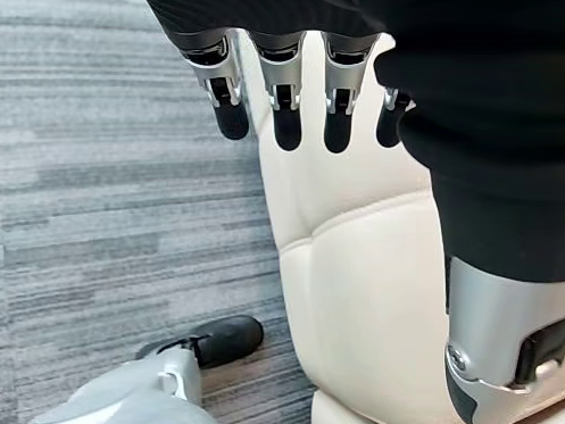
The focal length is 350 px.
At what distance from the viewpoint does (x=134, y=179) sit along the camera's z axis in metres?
0.604

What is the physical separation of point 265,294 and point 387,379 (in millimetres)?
340

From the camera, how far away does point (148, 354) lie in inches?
20.81

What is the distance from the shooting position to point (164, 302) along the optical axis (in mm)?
574

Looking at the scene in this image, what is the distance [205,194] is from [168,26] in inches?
21.19

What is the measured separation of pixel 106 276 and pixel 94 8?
1.515ft

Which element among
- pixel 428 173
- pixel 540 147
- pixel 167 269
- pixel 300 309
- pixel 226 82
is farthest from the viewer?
pixel 167 269

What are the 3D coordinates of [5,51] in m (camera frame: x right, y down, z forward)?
(-0.432, -0.251, 0.599)

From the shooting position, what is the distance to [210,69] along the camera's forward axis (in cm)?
14.0

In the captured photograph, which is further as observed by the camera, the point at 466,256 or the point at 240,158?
the point at 240,158

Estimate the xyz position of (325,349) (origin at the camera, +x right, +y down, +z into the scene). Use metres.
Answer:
(0.047, 0.149, 0.380)

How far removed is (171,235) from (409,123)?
0.578 m

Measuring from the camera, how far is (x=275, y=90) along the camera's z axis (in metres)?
0.161

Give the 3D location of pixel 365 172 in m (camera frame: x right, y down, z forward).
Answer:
(0.074, -0.035, 0.309)

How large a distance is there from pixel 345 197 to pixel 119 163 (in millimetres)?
430

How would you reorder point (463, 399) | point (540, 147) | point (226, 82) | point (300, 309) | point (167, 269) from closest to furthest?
1. point (540, 147)
2. point (463, 399)
3. point (226, 82)
4. point (300, 309)
5. point (167, 269)

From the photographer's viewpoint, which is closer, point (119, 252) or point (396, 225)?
point (396, 225)

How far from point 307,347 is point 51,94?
1.824 feet

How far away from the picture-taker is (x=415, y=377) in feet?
0.909

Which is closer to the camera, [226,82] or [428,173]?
[226,82]

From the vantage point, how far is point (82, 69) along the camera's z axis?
623 millimetres

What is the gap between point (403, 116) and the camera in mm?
61

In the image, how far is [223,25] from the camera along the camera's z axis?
92mm
